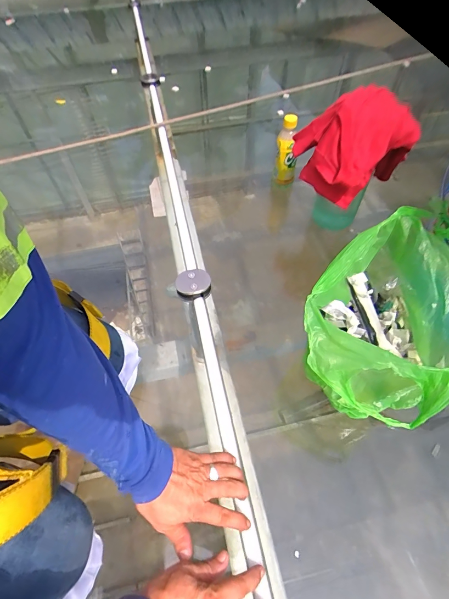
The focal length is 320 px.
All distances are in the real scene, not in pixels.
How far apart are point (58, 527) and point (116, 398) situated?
172mm

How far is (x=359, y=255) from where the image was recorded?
1.449 ft

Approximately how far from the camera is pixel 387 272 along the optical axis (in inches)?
21.13

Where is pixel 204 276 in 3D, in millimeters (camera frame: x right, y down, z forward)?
(-42, -48, 661)

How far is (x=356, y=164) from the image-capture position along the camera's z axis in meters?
0.54

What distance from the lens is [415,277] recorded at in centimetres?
46.6

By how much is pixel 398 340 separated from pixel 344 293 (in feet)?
0.35

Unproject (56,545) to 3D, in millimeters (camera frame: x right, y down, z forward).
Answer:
(-183, 268, 347)

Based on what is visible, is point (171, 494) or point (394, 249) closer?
point (171, 494)

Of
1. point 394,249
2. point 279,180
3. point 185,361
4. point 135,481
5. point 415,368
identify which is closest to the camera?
point 415,368

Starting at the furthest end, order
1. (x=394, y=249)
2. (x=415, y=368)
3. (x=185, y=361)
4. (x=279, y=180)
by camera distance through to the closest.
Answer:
(x=185, y=361) > (x=279, y=180) > (x=394, y=249) > (x=415, y=368)

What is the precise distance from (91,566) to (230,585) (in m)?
0.18

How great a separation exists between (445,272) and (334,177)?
0.799 ft

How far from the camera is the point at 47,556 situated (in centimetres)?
33.5

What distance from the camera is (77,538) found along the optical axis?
36.6cm

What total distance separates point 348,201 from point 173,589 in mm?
636

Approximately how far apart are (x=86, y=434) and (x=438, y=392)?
14.58 inches

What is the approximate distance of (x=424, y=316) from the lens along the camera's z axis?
0.47m

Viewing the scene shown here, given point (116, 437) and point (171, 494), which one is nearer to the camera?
point (116, 437)

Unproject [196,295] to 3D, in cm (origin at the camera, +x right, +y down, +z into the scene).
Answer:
(-5.7, -0.8, 65.0)

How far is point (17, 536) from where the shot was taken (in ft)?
1.06

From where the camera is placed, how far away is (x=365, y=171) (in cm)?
55.7

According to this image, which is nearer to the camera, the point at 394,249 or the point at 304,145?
the point at 394,249
